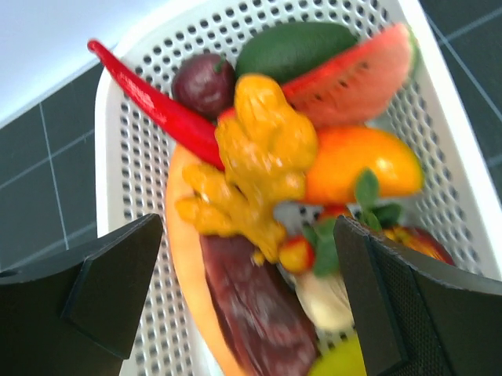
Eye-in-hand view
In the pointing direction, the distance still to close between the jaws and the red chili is 111 mm.
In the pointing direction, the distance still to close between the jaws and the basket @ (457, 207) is 21 mm.
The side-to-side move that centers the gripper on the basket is 120 mm to the right.
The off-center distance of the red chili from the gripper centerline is 51 mm to the left.
